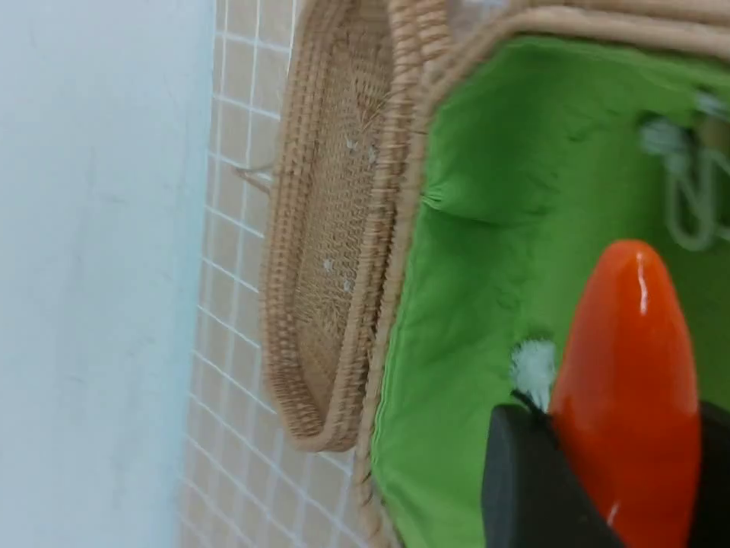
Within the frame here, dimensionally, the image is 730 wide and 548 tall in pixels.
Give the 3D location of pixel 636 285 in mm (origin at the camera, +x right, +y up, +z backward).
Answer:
(36, -2, -94)

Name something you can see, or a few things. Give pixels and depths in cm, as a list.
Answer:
- orange carrot (620, 364): 9.4 cm

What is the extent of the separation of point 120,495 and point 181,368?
129 mm

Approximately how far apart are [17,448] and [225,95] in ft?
1.064

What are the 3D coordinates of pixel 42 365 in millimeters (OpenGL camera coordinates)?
(-250, -71, -524)

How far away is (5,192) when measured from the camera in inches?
18.10

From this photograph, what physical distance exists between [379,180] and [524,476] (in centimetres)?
20.4

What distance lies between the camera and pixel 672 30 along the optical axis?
18.6 cm

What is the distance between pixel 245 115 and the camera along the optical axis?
1.768 feet

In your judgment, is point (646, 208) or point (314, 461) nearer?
point (646, 208)

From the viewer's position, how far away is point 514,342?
34.7 centimetres

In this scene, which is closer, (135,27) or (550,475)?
(550,475)

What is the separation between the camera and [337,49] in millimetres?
390

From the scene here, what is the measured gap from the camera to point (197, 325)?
0.627m

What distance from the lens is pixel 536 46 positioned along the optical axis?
0.705 ft

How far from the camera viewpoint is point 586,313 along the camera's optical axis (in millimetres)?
101

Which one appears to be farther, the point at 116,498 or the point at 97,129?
the point at 116,498

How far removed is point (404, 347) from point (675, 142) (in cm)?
13.7
